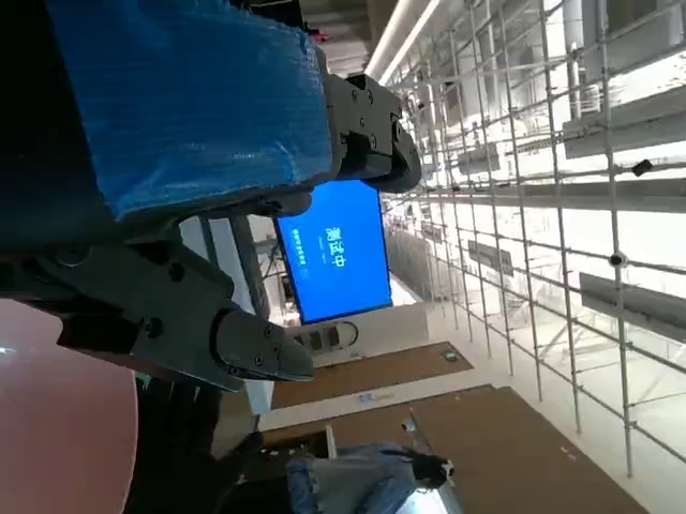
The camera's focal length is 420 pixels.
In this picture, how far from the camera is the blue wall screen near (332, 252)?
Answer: Close to 1.29 m.
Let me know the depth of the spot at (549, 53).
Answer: Close to 3.17 m.
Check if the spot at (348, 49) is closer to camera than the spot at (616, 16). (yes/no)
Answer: No.
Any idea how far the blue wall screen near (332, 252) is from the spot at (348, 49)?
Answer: About 4.52 m apart.
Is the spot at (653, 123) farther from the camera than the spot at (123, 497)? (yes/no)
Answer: Yes.
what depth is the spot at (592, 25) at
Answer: About 2.69 m.
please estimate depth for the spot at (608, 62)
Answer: I'd say 2.64 m.
